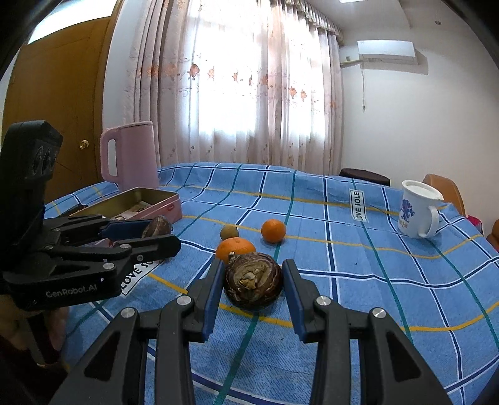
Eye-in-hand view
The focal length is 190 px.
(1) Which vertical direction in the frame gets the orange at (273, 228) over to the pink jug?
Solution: Up
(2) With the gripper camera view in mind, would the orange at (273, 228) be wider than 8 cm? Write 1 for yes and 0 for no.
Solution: 0
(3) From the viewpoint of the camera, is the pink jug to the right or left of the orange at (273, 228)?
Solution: Left
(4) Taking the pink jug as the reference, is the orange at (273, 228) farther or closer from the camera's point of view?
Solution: Closer
